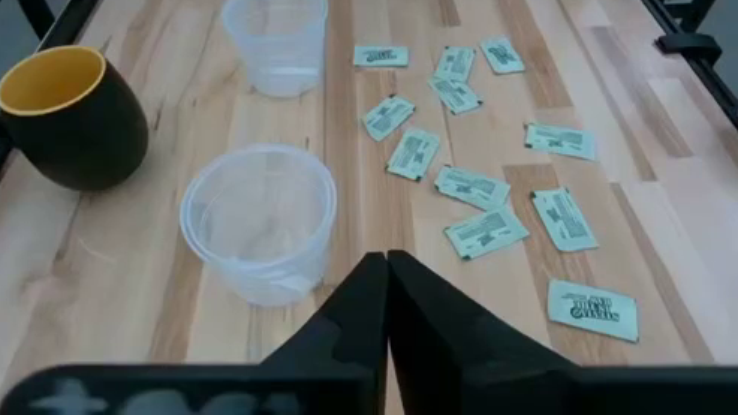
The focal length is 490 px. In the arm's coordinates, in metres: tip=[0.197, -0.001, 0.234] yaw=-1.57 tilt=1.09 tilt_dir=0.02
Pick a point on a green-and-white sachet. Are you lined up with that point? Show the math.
Green-and-white sachet: at (481, 191)
Spot straight below the gripper: below the picture
Offset right in the picture ≈ 0.099 m
Offset up in the picture ≈ 0.228 m
Picture right, in the arm's axes = (cos(yaw), sin(yaw)) = (cos(-1.57), sin(-1.57)) = (0.001, -1.000)
Picture up, in the arm's axes = (-sin(yaw), cos(yaw)) = (1.000, 0.001)
Move = offset right × picture right + offset up × picture up = 0.099 × (0.001, -1.000) + 0.228 × (1.000, 0.001) = (0.228, -0.099) m
Target = tip + move = (0.197, -0.001) + (0.228, -0.099) = (0.425, -0.100) m
Length of the move = √(0.228² + (-0.099)²) = 0.249 m
Lined up (within 0.02 m)? 0.249 ≥ 0.02, so no
